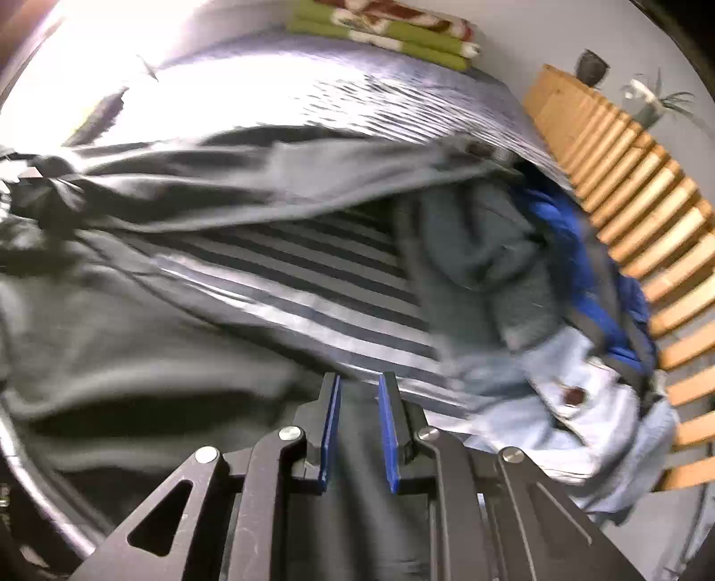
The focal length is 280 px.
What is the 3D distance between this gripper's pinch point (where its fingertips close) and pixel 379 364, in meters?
0.066

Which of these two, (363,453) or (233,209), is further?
(233,209)

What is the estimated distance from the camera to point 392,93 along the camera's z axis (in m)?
0.432

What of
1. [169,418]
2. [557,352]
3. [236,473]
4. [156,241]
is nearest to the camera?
[236,473]

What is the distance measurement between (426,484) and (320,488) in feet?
0.095

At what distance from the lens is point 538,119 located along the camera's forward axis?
612mm

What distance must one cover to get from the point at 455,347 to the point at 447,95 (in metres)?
0.655

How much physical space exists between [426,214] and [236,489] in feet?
0.671

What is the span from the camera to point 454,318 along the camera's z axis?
0.681 feet

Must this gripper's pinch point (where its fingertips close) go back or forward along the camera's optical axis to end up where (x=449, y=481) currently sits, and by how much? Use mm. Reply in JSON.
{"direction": "back", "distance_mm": 74}

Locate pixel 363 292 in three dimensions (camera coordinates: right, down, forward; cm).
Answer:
(0.5, -1.2, 21.6)

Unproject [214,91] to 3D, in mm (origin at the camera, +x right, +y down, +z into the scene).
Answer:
(-282, -428, 363)

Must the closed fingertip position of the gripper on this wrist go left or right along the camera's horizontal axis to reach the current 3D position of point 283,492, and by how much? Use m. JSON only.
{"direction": "left", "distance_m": 0.019}

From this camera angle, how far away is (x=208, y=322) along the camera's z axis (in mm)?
186

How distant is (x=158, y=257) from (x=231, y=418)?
16.1 centimetres

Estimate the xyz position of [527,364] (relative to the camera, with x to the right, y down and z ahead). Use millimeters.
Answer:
(133, 44, 183)

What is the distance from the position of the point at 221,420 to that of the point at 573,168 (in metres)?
0.772

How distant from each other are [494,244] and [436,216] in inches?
1.98

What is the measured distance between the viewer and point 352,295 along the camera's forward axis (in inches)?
8.43

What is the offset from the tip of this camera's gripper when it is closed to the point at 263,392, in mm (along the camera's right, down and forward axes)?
(-63, 19, 40)

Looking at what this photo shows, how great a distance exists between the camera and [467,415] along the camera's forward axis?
0.182 metres

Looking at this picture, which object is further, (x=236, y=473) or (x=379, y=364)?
(x=379, y=364)

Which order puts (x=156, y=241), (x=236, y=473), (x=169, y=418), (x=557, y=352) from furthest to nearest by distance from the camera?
(x=156, y=241), (x=557, y=352), (x=169, y=418), (x=236, y=473)

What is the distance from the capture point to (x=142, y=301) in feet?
0.587

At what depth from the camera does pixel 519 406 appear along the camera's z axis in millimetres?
180

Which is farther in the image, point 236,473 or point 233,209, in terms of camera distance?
point 233,209

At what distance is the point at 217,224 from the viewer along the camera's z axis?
0.215 meters
